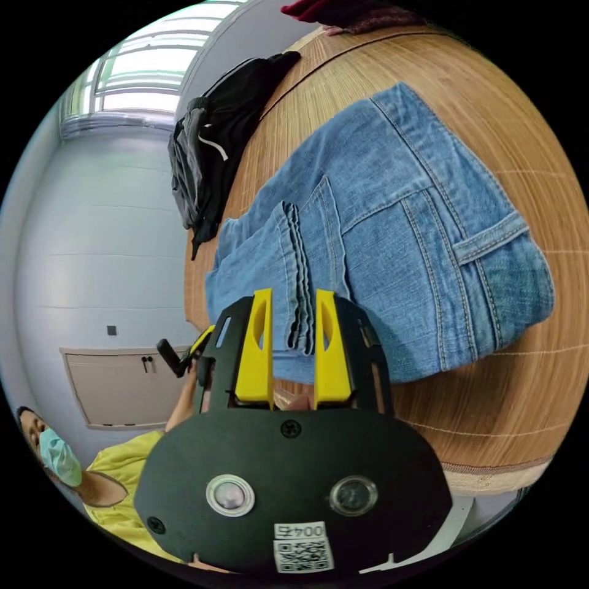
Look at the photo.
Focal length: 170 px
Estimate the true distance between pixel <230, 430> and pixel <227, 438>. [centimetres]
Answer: 0.3 centimetres
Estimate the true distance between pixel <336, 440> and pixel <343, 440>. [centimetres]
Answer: 0.2 centimetres
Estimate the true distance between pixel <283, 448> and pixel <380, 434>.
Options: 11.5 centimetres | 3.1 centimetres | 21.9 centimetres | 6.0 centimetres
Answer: 3.1 centimetres
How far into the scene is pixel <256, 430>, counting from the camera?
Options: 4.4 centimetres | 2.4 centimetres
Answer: 4.4 centimetres
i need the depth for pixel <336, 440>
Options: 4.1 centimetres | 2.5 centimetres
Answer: 4.1 centimetres
